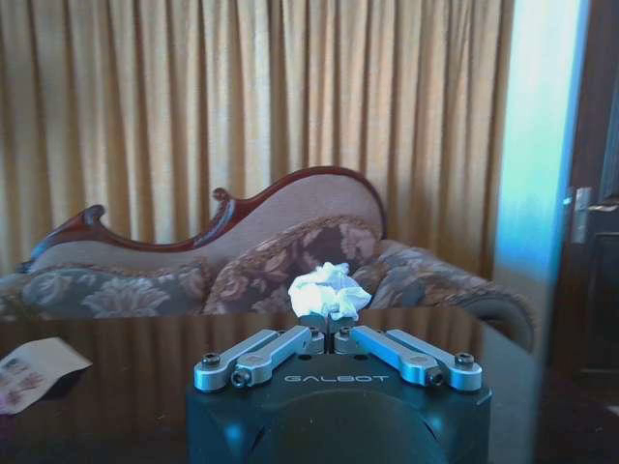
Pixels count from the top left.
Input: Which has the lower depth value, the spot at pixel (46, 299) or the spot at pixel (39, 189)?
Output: the spot at pixel (46, 299)
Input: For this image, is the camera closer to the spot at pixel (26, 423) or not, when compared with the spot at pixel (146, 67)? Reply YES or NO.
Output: YES
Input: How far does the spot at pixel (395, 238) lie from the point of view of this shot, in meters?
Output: 2.49 m
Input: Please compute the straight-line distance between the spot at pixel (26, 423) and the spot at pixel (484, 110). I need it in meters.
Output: 2.72 m
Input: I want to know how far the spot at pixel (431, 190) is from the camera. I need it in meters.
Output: 2.48 m
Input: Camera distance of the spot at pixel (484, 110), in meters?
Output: 2.45 m
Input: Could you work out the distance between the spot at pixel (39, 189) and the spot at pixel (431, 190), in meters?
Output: 2.38 m
